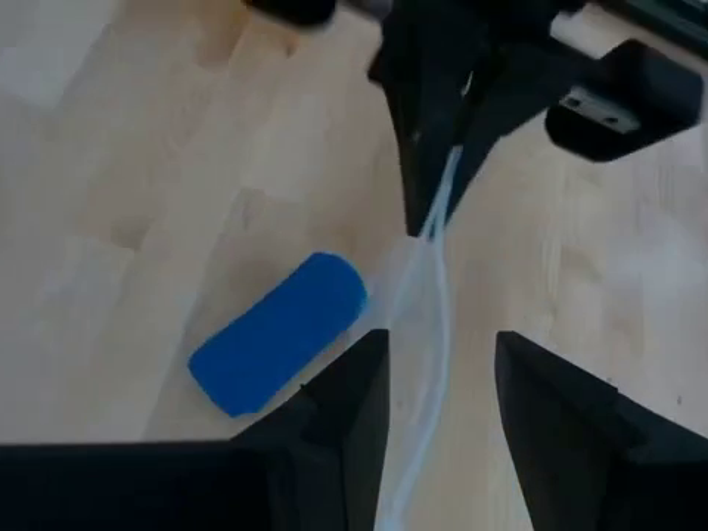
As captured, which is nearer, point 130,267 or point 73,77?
point 130,267

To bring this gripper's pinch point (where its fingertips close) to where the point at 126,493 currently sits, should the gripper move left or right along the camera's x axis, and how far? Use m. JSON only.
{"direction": "left", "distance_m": 0.038}

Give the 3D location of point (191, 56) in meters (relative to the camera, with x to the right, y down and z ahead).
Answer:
(-0.120, -0.155, 0.367)

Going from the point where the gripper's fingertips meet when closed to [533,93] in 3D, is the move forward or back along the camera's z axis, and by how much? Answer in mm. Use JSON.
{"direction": "forward", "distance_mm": 61}

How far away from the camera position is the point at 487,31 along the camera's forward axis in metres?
0.165

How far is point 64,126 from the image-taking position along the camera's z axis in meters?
0.327

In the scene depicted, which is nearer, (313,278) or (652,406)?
(313,278)

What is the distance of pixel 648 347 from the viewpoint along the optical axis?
37.7 cm

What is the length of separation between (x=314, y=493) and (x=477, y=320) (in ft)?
1.045

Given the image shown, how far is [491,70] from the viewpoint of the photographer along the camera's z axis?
0.168m

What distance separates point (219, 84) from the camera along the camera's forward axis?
0.364m

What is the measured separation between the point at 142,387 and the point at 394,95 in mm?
215

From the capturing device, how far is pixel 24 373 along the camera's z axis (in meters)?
0.274

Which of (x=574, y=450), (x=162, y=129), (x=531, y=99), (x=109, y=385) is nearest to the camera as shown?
(x=574, y=450)

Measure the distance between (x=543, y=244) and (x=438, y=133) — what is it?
251mm

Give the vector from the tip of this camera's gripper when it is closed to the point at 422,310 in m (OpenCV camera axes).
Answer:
(0.029, 0.013, 0.234)

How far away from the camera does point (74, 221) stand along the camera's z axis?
30.8 centimetres

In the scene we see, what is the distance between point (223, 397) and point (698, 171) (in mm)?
503

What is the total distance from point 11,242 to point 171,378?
122mm

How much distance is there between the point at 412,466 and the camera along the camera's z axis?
0.992ft

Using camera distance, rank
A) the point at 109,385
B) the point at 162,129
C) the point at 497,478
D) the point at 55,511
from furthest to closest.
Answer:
1. the point at 162,129
2. the point at 497,478
3. the point at 109,385
4. the point at 55,511

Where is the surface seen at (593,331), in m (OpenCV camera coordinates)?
(0.194, 0.053, 0.369)

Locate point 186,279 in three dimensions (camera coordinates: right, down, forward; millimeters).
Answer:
(-104, 9, 311)

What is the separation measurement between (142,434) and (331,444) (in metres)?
0.257

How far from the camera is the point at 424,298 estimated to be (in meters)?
0.345

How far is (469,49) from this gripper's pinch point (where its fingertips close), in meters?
0.115

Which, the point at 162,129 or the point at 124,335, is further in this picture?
the point at 162,129
